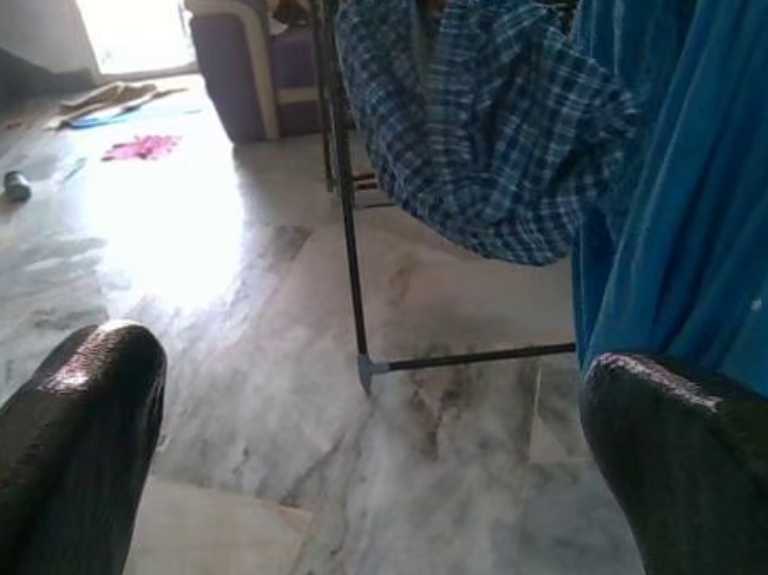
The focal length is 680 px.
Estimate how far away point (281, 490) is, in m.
1.074
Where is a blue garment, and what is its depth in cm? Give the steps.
Position in the image: (494, 129)
Edges: (387, 189), (561, 35)
Apparent size = √((561 − 387)² + (189 − 35)²) = 232 px
True size ≈ 20.7 cm
Depth = focal length × true size ÷ apparent size = 680 × 20.7 ÷ 232 = 60.7 cm
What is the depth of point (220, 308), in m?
1.481
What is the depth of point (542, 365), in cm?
124.9
